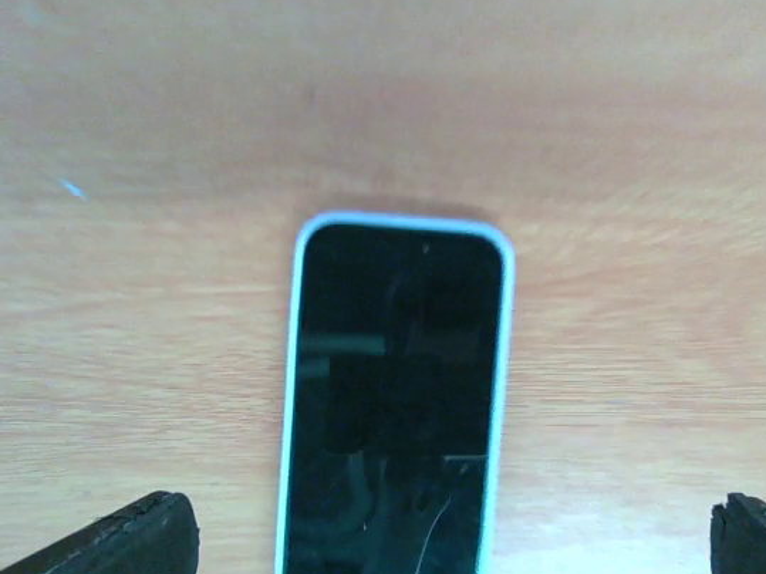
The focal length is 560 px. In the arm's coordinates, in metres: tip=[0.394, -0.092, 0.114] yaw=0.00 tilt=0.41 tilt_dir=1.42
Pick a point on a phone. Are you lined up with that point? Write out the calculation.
Phone: at (400, 336)
Spot straight below the gripper: (437, 411)
Error right in the picture ~ -0.013 m
Error up in the picture ~ 0.026 m
Picture right, in the arm's axes = (cos(yaw), sin(yaw)) = (cos(0.00), sin(0.00)) = (1.000, 0.000)
Picture up, in the arm's axes = (-sin(yaw), cos(yaw)) = (0.000, 1.000)
Move = error right * picture right + error up * picture up = -0.013 * (1.000, 0.000) + 0.026 * (0.000, 1.000) = (-0.013, 0.026) m
New position = tip + move = (0.394, -0.092) + (-0.013, 0.026) = (0.381, -0.066) m
Length of the move = sqrt((-0.013)**2 + 0.026**2) = 0.029 m
Lined up (within 0.02 m)? 0.029 >= 0.02, so no
